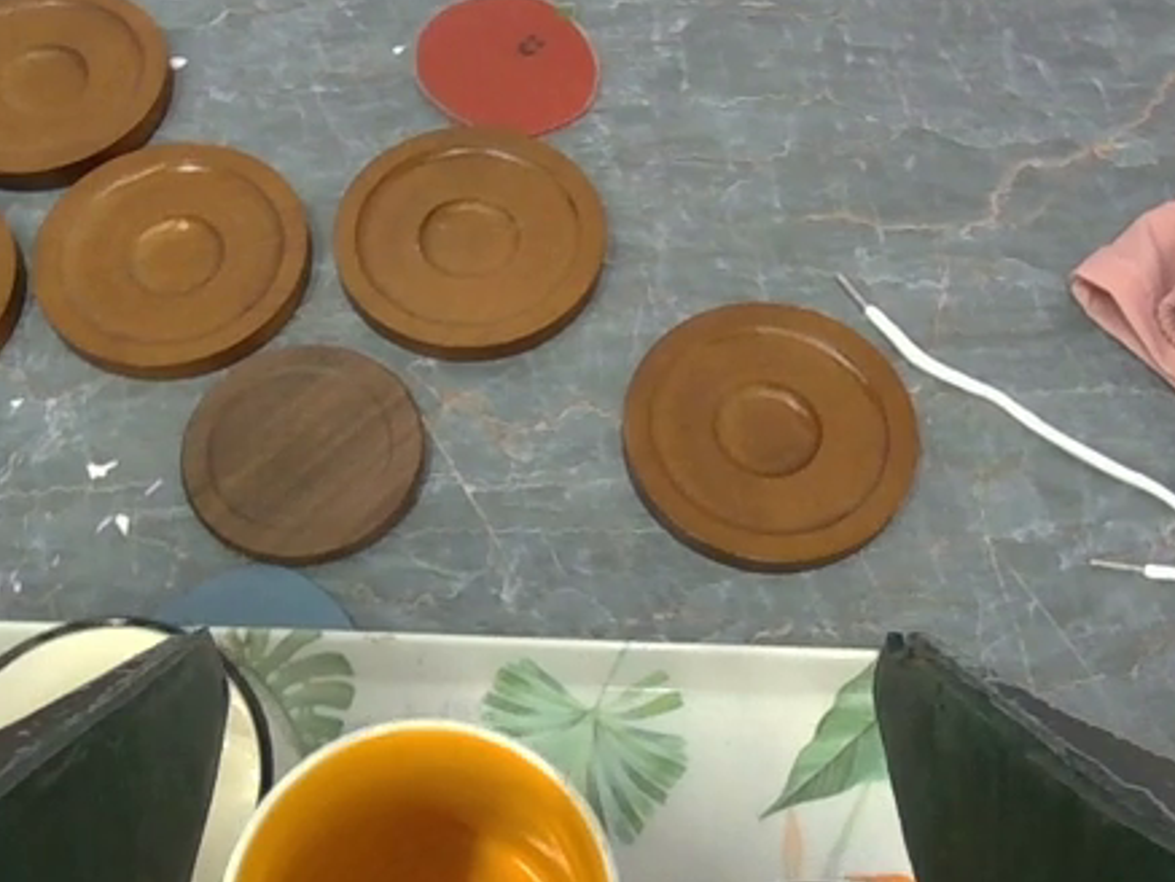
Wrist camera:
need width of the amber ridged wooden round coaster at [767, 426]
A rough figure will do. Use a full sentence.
The span of the amber ridged wooden round coaster at [767, 426] from edge to edge is 11 cm.
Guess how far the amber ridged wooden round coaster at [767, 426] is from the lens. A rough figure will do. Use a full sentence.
Along the camera's viewing axis, the amber ridged wooden round coaster at [767, 426] is 44 cm out.
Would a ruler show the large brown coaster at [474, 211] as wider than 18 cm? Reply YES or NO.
NO
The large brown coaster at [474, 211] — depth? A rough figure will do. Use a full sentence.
The distance between the lens and the large brown coaster at [474, 211] is 48 cm.
